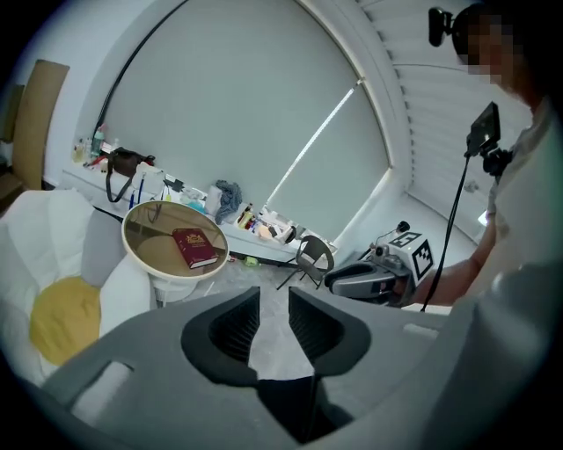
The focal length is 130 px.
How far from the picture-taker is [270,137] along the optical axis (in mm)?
1068

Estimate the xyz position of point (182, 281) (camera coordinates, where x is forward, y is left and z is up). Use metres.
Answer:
(0.476, 0.431, -0.257)

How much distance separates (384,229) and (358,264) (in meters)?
3.468

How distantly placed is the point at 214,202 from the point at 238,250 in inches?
23.84

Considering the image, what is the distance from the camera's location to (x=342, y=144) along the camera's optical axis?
4.606 ft

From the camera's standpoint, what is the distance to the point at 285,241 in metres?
1.569

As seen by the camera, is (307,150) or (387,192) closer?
(307,150)

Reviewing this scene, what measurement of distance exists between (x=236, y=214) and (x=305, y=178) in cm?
86.6

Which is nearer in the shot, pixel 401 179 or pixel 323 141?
pixel 323 141

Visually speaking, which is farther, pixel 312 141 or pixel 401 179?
pixel 401 179

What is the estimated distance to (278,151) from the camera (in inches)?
46.04

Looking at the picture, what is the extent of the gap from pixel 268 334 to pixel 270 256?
907 mm

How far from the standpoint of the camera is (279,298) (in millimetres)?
1366

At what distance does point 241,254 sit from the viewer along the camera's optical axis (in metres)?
1.444

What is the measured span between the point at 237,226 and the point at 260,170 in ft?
1.924

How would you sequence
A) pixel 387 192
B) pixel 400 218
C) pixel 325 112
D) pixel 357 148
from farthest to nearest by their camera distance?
pixel 400 218, pixel 387 192, pixel 357 148, pixel 325 112

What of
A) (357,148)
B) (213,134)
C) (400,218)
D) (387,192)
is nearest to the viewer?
(213,134)

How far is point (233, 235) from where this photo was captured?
1265mm

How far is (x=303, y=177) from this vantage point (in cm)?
143.6

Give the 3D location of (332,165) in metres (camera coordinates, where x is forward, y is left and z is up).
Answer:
(1.510, -0.632, 0.715)

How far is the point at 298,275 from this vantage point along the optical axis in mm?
2006

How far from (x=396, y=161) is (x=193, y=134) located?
10.296 feet

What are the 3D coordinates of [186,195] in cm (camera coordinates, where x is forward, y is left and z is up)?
(94.2, 76.8, 22.7)
